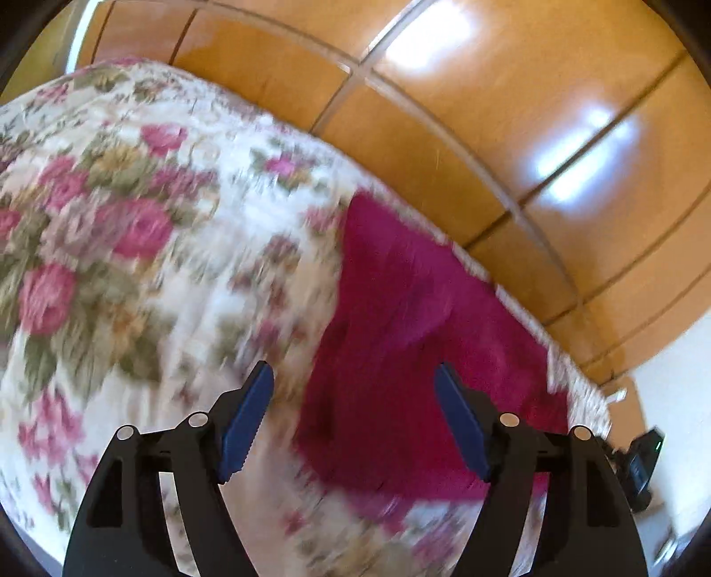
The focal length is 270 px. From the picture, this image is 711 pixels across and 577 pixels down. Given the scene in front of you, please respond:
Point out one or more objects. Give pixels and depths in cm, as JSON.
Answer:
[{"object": "floral bedspread", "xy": [133, 266], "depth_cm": 13.3}, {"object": "wooden panelled wall", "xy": [489, 111], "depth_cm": 34.5}, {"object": "dark magenta garment", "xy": [413, 355], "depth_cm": 21.1}]

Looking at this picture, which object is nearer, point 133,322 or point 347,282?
point 133,322

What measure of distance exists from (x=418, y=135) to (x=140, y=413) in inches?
20.10

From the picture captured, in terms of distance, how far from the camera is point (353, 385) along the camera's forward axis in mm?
176

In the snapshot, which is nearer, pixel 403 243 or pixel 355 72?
pixel 403 243

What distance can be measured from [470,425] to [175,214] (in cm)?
22.8

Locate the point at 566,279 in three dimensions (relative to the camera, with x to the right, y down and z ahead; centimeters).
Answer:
(52.9, -4.8, 54.1)

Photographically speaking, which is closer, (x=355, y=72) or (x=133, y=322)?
(x=133, y=322)

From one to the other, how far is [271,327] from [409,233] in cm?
19.6

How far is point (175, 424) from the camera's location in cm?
10.8

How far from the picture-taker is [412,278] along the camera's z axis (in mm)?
251

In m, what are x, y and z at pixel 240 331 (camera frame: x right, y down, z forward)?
(-0.074, 0.021, 0.164)

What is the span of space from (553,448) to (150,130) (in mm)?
378

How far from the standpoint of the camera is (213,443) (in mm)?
64

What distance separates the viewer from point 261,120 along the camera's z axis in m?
0.319

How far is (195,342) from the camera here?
0.459 feet

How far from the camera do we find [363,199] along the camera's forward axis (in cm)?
29.2

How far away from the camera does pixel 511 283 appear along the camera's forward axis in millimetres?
590
